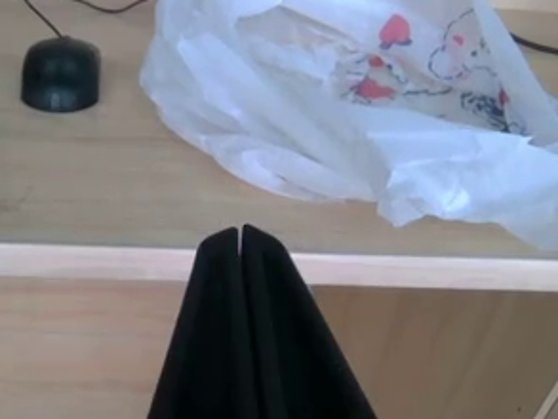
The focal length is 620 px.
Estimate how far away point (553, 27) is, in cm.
65.9
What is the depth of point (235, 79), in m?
0.34
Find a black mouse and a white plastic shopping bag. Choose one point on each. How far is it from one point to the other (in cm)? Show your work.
Black mouse: pixel (63, 58), depth ≈ 41.0 cm
White plastic shopping bag: pixel (338, 73), depth ≈ 50.1 cm
Difference in the image plane ≈ 20.6 cm
Depth difference = 50.1 − 41.0 = 9.1 cm
Straight-line distance = √(difference in the image plane² + depth difference²) = √(20.6² + 9.1²) = 22.5 cm
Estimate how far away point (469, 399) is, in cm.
48.5
